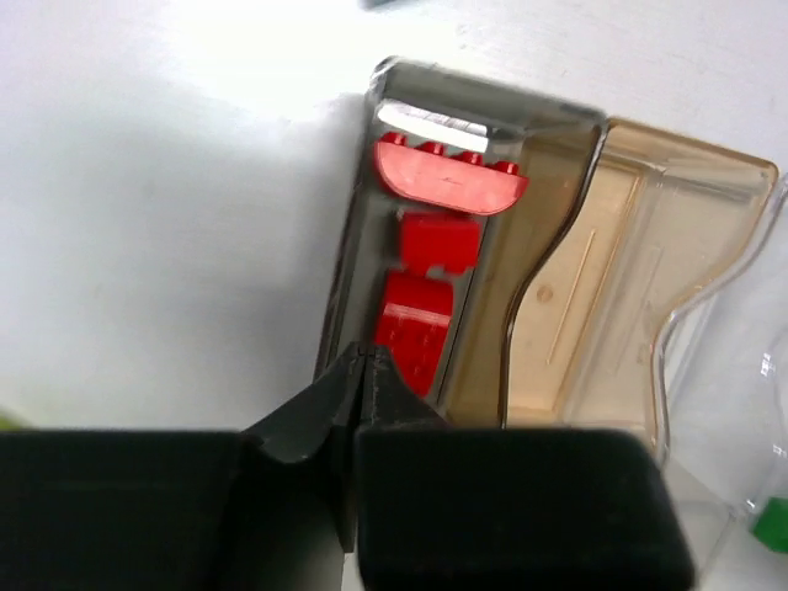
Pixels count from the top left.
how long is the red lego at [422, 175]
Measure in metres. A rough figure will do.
I'd say 0.06 metres.
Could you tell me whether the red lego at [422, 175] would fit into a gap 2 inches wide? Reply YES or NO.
YES.
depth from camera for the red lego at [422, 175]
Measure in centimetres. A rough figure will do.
Close to 19 centimetres.
